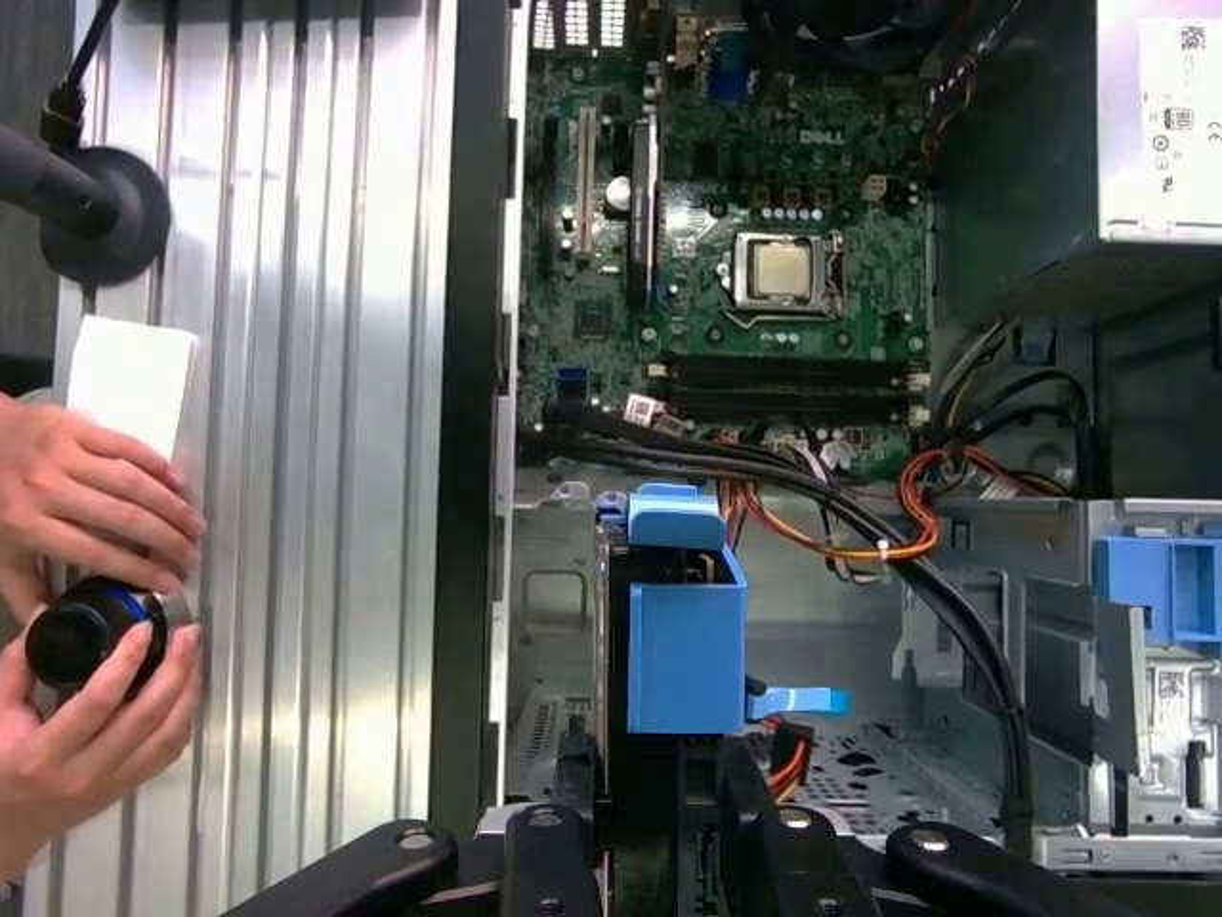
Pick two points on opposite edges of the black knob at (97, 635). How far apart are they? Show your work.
Actual span ~ 5.3 cm
Opposite edges: (91, 676), (107, 580)
Span in pixels = sqrt((107 - 91)**2 + (676 - 580)**2) = 97 px
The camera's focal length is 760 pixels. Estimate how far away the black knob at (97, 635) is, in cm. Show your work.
Distance from the camera = focal length * actual span / span in pixels = 760 * 5.3 / 97 = 41.5 cm
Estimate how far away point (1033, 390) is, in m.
0.448
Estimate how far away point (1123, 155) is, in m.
0.302
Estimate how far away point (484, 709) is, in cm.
27.3
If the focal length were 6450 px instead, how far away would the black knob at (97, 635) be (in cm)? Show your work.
Distance from the camera = focal length * actual span / span in pixels = 6450 * 5.3 / 97 = 352.4 cm
